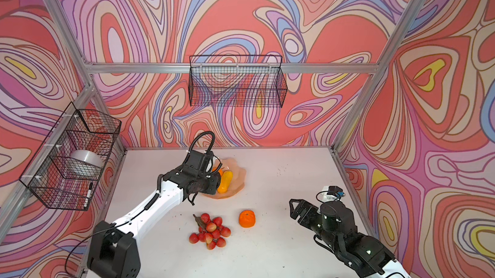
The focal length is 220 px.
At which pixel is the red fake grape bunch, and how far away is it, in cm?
(211, 232), 86.4 cm
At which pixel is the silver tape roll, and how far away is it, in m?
(83, 159), 0.754 m
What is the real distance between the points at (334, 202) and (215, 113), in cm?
74.5
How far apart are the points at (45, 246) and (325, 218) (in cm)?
84.4
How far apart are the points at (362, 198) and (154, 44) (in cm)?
113.1
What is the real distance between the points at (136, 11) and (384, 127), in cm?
104.3
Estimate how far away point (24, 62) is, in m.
0.65
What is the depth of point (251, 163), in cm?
117.6
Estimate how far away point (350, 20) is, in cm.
81.7
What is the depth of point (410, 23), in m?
0.79
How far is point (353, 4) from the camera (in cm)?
78.4
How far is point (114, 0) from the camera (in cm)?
76.6
